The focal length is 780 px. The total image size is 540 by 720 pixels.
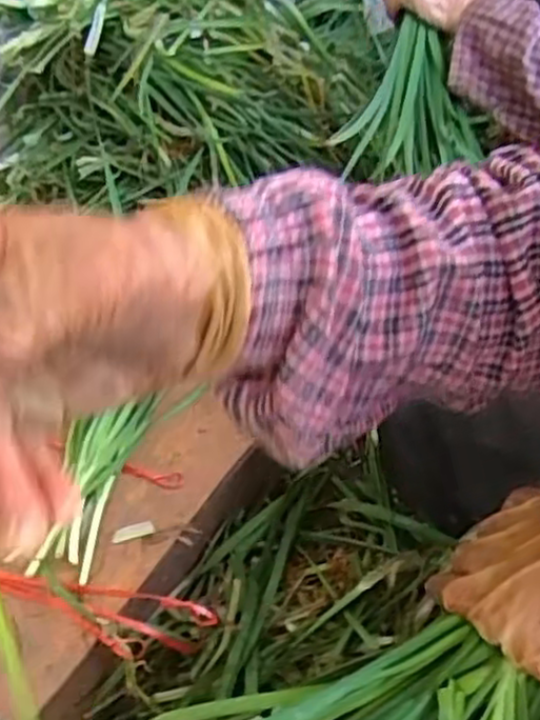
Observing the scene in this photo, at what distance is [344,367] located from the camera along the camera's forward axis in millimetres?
333

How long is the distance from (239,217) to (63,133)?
0.88m

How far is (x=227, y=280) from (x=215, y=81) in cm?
77.5

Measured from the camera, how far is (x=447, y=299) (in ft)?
1.17

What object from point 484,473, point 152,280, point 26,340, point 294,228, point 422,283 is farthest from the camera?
point 484,473

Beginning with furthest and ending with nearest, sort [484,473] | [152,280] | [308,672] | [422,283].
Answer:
1. [308,672]
2. [484,473]
3. [422,283]
4. [152,280]

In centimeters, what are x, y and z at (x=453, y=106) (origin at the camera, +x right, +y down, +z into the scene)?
(19.1, -25.9, 82.8)

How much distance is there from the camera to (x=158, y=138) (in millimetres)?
1001

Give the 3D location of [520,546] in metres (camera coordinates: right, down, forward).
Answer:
(0.128, 0.095, 0.384)

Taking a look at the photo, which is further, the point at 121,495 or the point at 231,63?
the point at 231,63

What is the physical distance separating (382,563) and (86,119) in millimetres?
715

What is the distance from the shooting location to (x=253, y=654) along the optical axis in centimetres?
67.6

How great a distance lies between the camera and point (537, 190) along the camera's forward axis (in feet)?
1.19

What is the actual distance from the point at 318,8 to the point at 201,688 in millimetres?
1119

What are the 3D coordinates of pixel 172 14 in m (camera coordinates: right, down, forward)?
(-0.118, -0.420, 1.010)

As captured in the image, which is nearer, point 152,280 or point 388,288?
point 152,280

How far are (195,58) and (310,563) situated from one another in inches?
24.58

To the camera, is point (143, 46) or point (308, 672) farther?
point (143, 46)

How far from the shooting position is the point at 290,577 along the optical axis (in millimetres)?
734

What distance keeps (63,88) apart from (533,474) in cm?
82.0

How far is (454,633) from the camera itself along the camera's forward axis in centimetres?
38.7

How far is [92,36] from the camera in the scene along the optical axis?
1.02 m

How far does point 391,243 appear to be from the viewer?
1.130 feet
